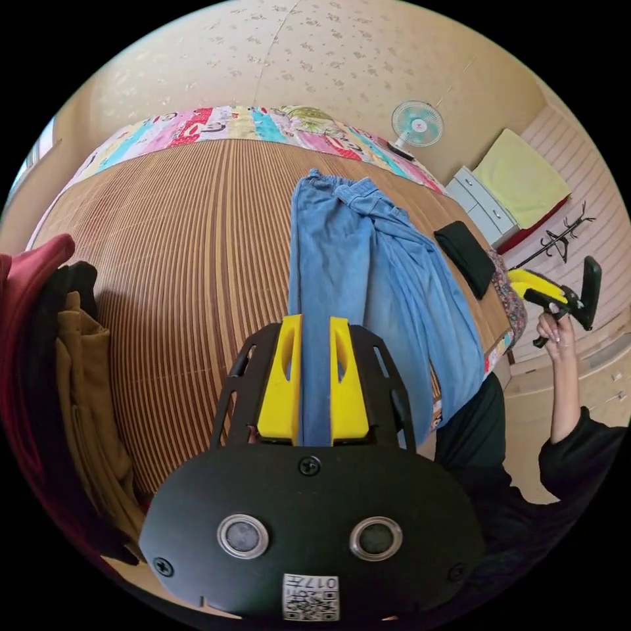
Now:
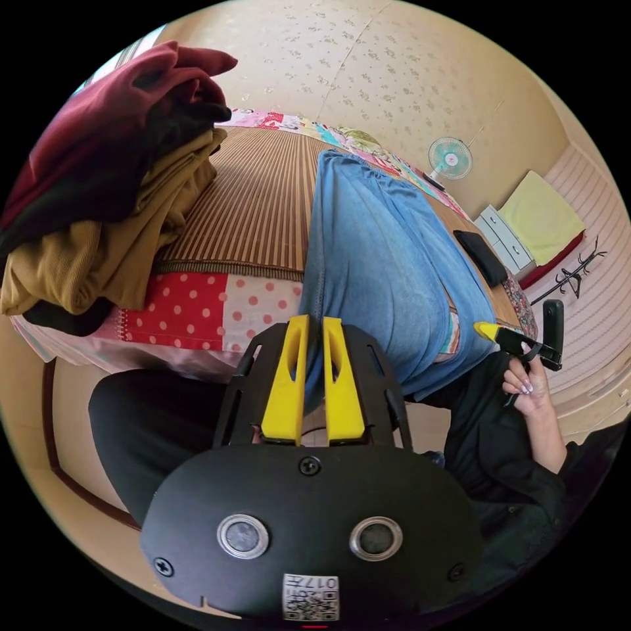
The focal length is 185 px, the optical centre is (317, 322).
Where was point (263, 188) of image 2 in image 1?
[166, 336]
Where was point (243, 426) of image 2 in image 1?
on the gripper
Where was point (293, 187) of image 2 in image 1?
[204, 307]
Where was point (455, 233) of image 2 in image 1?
[437, 235]
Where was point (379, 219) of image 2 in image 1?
[337, 304]
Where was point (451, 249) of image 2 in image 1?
[434, 281]
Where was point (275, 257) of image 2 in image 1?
hidden
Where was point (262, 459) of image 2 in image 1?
on the gripper
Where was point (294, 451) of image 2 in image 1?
on the gripper
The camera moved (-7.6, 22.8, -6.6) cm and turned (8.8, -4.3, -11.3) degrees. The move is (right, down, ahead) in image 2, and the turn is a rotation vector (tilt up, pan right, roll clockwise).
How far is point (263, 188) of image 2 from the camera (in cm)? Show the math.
In image 1: (166, 336)
Lens distortion: too large to triangulate
Depth ~ 24.8 cm
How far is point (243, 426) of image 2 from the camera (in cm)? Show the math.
In image 1: it moves with the camera, so can't triangulate
Depth ~ 6.1 cm
